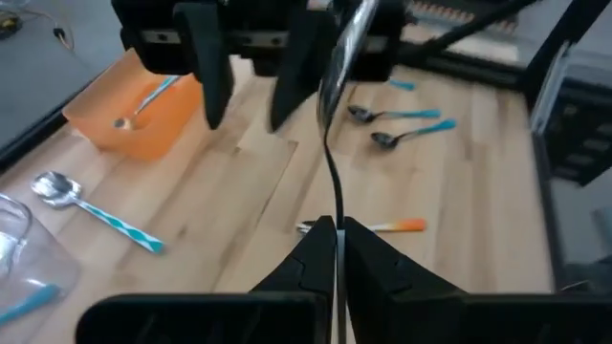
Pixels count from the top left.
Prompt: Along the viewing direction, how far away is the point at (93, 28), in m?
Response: Around 2.255 m.

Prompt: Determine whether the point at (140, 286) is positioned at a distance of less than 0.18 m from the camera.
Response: nope

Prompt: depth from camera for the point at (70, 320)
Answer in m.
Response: 0.318 m.

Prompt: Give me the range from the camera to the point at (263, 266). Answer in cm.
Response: The depth is 36.4 cm.

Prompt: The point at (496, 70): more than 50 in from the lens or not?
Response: nope

